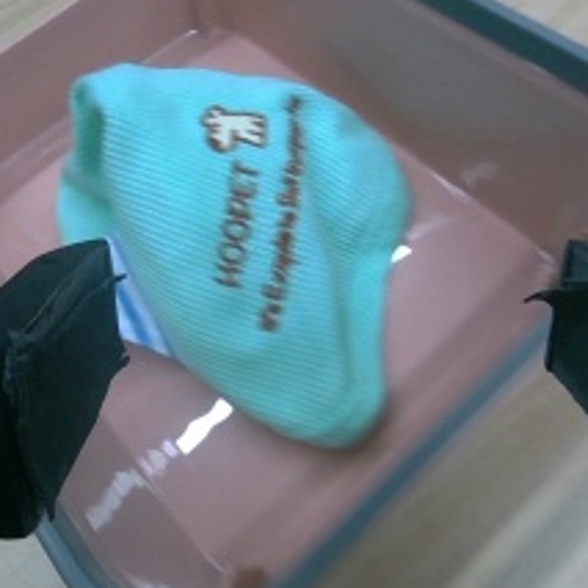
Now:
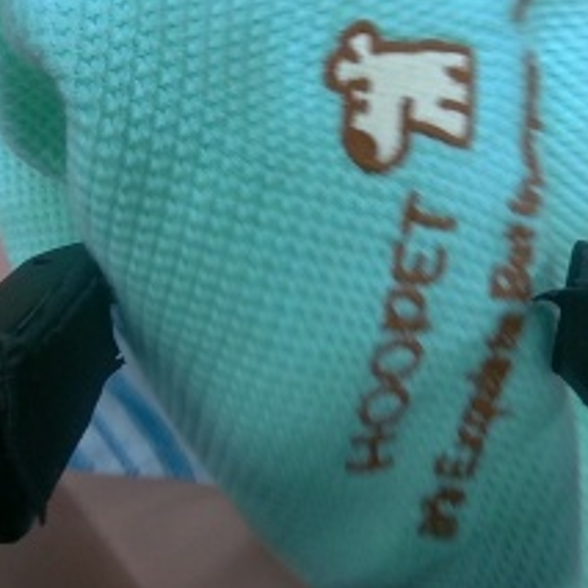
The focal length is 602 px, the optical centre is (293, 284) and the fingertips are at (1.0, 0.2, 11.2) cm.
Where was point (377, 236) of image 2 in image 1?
[223, 175]
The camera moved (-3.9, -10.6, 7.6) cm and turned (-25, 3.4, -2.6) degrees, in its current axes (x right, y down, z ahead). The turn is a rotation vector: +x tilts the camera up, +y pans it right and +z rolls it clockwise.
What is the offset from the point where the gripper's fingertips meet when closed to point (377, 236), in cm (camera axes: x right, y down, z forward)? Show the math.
In image 1: (223, 175)
Lens distortion: small
Corrected for the turn = (223, 175) rotated by (25, -3.4, 2.6) degrees = (180, -150)
Disparity in y = -150 - 236 = -386 px
Pixels from centre = -150 - 284 = -434 px
Depth = (focal length · move down - pixels from centre · move ahead) / disparity = (602 · (-10.6) - (-434) · 7.6) / (-386) = (-6381.2 - (-3298.4)) / (-386) = -3082.8 / (-386) = 8.0 cm
Right of the camera = (x - centre x) · depth / focal length = (377 - 293) · 8.0 / 602 = 1.1 cm
Down from the camera = (y - centre y) · depth / focal length = (236 - 284) · 8.0 / 602 = -0.6 cm
From the fingertips = (right, down, depth) - fingertips = (1.1, -0.6, 8.0) - (1.0, 0.2, 11.2) = (0.1, -0.8, -3.2) cm
If I closed now, would that point be between the fingertips? maybe
